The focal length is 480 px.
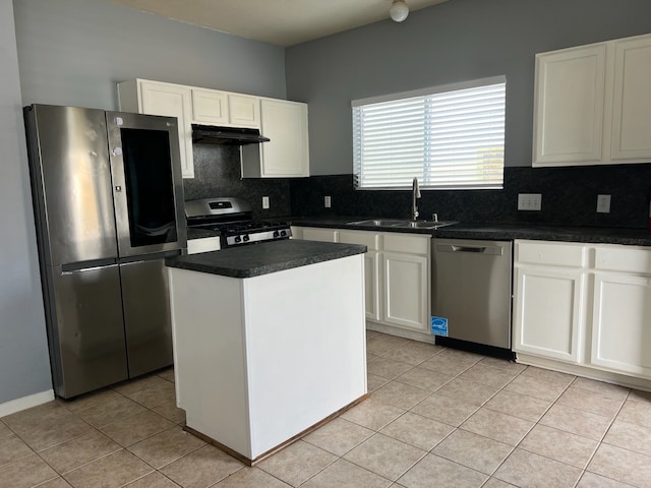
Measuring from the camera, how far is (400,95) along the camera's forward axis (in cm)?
432

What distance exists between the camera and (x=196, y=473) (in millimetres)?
2168

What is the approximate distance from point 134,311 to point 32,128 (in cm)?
126

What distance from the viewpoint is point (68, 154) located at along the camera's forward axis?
9.20ft

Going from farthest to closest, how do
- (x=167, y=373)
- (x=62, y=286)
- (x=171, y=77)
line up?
(x=171, y=77) → (x=167, y=373) → (x=62, y=286)

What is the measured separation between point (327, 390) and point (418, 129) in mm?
2628

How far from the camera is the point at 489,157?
389 centimetres

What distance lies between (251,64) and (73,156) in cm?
250

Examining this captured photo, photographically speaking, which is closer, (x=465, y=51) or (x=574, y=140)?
(x=574, y=140)

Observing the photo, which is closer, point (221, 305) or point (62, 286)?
point (221, 305)

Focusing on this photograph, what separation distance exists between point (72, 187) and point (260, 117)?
6.91ft

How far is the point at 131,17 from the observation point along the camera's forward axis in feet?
12.7

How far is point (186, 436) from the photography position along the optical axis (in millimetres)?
2490

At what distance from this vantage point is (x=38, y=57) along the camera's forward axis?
3377 mm

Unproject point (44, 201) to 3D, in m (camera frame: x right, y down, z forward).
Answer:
(-1.60, -0.24, 2.74)

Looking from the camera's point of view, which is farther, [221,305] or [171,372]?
[171,372]

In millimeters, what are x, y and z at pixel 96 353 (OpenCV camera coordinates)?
(-1439, 686, 3014)

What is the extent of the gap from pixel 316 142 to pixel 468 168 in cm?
168

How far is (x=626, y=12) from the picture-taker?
318 cm

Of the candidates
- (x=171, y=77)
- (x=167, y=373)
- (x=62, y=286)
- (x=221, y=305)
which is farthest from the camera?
(x=171, y=77)

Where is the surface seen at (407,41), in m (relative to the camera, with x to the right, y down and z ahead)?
(0.72, -1.79, 4.25)

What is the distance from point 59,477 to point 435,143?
353 cm

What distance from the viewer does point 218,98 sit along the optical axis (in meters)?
4.17
